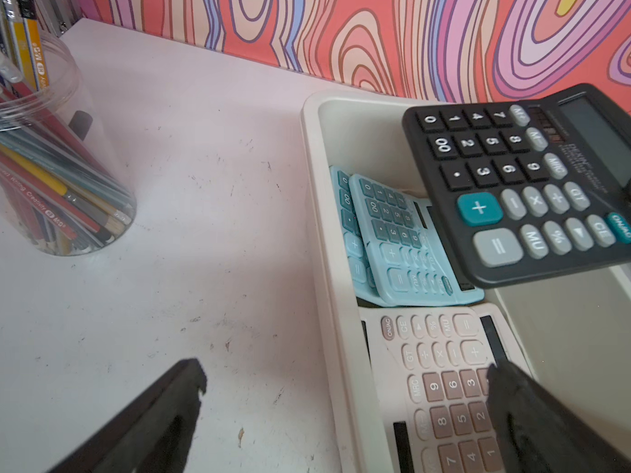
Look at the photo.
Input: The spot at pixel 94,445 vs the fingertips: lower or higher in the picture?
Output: lower
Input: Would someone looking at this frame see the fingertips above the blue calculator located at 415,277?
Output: no
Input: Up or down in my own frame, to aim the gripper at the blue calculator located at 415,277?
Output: down
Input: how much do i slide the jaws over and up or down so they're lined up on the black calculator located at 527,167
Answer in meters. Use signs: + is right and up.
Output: 0.113, 0.023
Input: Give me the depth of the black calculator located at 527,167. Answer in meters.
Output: 0.187
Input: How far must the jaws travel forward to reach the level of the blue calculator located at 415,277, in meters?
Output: 0.147
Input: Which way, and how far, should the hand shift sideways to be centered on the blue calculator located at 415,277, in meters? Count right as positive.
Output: 0.063
